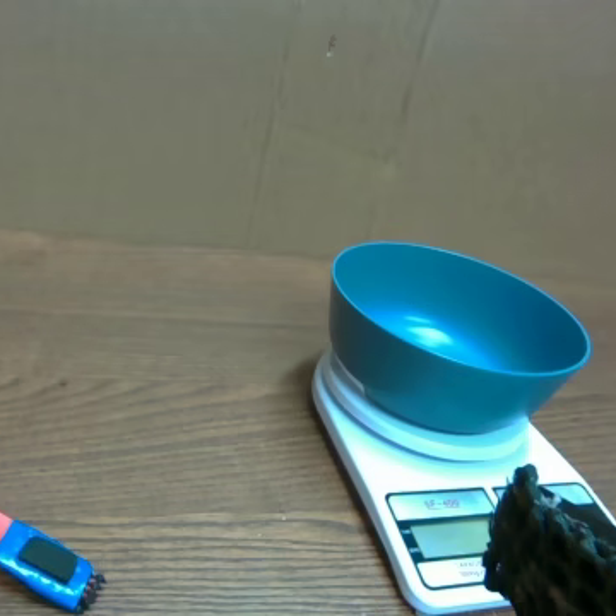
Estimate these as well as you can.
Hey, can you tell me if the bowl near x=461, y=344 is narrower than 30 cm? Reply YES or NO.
YES
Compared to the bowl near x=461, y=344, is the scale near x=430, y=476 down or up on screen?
down
